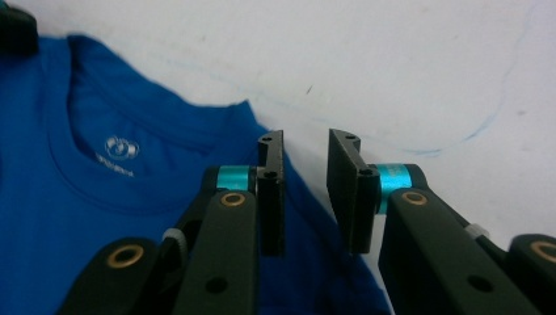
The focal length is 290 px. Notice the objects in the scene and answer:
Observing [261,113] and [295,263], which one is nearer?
[295,263]

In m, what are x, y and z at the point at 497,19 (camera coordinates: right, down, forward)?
(0.105, -0.066, 0.135)

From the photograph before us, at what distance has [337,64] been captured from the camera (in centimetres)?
14.1

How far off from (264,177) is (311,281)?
0.127 feet

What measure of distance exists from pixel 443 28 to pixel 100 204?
181 millimetres

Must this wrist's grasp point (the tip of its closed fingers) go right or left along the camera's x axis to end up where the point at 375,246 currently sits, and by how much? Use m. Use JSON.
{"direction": "right", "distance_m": 0.022}

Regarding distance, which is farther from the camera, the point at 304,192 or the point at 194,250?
the point at 304,192

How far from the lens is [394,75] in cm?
13.2

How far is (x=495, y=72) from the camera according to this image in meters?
0.12

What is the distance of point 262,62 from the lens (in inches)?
5.91

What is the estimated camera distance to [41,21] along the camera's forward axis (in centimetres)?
20.8

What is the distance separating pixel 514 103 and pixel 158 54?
18.0 centimetres

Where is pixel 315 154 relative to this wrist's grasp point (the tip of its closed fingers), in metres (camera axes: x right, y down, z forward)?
(0.007, -0.008, 0.010)

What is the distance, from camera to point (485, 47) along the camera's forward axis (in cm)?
13.0

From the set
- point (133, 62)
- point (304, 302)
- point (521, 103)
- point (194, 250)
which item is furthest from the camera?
point (133, 62)

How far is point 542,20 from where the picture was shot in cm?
13.1

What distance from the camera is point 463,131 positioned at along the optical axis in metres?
0.11

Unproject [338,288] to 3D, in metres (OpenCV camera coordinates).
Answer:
(0.019, 0.040, 0.087)

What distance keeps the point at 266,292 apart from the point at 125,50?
16.6 cm

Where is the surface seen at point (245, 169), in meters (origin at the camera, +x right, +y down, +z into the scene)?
(-0.009, 0.004, 0.083)

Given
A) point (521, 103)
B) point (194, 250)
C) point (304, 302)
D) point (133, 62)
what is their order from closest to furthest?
point (194, 250), point (304, 302), point (521, 103), point (133, 62)

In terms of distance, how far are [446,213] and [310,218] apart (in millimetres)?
44

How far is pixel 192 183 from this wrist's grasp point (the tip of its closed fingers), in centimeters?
4.3

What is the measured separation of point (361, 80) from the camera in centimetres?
13.4

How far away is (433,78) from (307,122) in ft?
0.20

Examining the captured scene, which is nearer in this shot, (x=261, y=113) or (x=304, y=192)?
(x=304, y=192)

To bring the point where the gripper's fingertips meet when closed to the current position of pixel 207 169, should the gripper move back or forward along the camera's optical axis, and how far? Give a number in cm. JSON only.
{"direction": "back", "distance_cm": 2.6}
